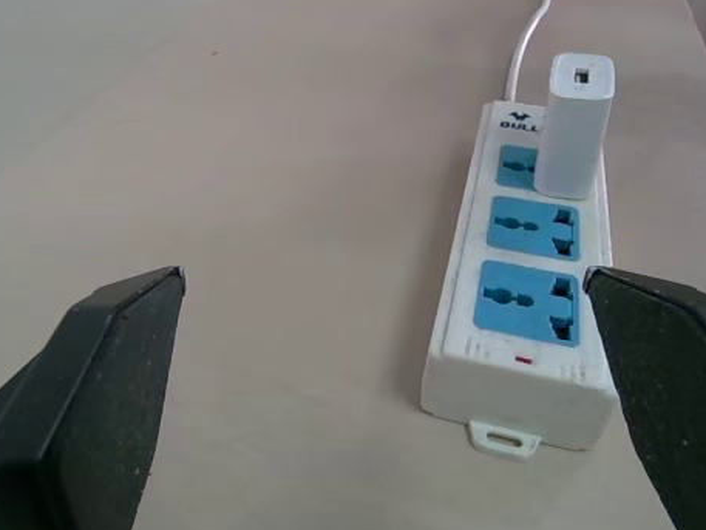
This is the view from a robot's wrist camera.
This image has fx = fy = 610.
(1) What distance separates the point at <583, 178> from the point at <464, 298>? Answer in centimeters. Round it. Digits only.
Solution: 7
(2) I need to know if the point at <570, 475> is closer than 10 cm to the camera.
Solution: No
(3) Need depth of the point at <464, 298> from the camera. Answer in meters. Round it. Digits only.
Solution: 0.20
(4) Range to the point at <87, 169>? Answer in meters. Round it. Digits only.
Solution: 0.32
